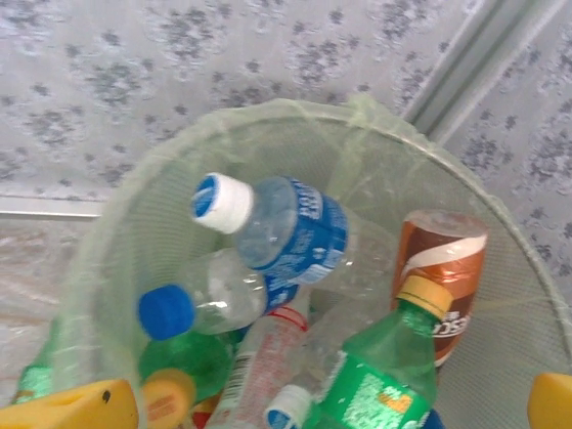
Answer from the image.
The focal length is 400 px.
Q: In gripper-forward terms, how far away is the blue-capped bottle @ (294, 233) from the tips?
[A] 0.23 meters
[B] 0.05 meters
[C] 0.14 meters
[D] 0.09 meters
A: [C] 0.14 meters
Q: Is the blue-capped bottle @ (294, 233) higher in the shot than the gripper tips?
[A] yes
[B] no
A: [A] yes
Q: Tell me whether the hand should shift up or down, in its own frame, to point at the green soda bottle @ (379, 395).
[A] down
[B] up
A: [A] down
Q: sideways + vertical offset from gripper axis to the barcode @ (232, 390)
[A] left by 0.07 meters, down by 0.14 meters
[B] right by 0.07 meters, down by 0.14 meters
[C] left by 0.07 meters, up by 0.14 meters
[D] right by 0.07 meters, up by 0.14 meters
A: [A] left by 0.07 meters, down by 0.14 meters
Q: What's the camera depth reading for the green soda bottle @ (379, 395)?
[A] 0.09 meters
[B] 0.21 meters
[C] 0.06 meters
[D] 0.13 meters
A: [B] 0.21 meters
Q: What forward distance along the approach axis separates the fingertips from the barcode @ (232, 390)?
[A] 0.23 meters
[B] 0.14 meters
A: [B] 0.14 meters
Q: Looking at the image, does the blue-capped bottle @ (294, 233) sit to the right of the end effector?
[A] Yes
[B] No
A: [B] No
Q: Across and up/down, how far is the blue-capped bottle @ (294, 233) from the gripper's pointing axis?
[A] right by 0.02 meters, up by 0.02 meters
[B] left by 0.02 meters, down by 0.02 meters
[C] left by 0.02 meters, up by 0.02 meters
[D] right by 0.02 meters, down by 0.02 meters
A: [B] left by 0.02 meters, down by 0.02 meters
